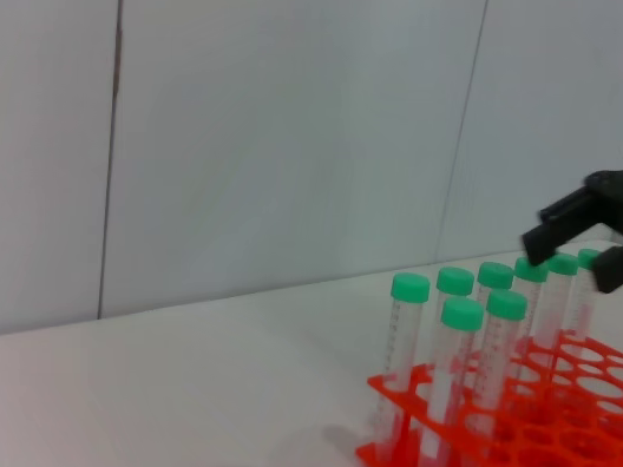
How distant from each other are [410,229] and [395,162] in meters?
0.085

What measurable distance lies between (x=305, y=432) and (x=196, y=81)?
0.888 ft

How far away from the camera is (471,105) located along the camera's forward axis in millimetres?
751

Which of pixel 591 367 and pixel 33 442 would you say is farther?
pixel 591 367

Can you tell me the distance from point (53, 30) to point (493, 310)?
329 mm

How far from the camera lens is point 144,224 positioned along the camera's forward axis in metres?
0.561

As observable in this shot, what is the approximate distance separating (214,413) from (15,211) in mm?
194

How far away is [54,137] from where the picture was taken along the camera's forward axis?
49.6 cm

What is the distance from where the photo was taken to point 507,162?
0.824 metres

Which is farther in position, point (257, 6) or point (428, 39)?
point (428, 39)

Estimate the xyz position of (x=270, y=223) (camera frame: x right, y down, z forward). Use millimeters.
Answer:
(-36, -9, 639)

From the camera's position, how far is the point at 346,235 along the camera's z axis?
703 millimetres

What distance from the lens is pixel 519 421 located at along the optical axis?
39.7cm

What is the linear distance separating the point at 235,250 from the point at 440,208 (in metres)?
0.261

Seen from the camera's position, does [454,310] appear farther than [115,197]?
No

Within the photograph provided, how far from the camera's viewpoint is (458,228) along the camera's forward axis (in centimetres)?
81.0

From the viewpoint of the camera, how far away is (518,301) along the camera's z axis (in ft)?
1.269

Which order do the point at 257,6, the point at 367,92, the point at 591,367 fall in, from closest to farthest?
1. the point at 591,367
2. the point at 257,6
3. the point at 367,92

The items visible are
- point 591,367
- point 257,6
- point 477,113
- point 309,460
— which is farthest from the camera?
point 477,113

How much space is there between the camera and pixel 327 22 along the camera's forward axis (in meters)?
0.603

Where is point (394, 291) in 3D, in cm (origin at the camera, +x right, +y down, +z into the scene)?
(4.5, 3.2, 39.2)

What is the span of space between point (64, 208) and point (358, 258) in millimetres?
309

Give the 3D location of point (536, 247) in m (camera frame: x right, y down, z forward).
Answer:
(0.127, 0.008, 0.407)
